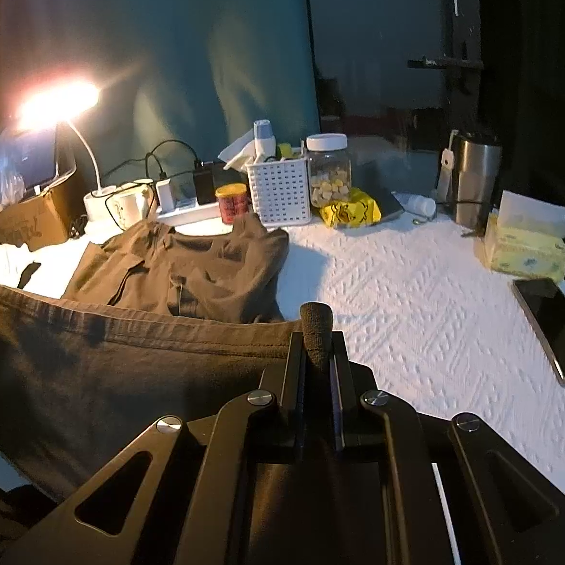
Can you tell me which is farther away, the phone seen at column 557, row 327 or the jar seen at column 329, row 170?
The jar

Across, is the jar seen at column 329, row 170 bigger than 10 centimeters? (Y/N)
N

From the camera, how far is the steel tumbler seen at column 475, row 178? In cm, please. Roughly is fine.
41 centimeters

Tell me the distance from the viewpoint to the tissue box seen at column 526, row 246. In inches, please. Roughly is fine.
12 inches

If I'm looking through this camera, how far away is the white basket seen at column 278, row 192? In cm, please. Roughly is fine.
46 centimeters

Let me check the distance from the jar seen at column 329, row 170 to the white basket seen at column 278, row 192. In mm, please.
88 millimeters

